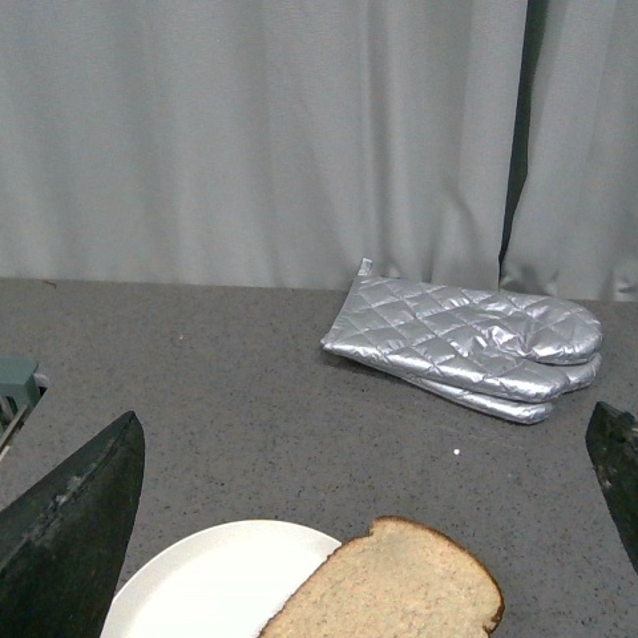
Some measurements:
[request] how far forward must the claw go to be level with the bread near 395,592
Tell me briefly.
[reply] About 112 mm.
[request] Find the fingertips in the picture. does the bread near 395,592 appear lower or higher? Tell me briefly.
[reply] The bread near 395,592 is lower in the picture.
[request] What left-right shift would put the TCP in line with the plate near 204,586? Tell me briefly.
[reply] Should be 78 mm to the left.
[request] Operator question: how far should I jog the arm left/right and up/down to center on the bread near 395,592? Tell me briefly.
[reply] You'd go 40 mm to the right and 223 mm down.
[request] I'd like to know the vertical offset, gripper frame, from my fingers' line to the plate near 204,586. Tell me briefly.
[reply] Roughly 247 mm down.
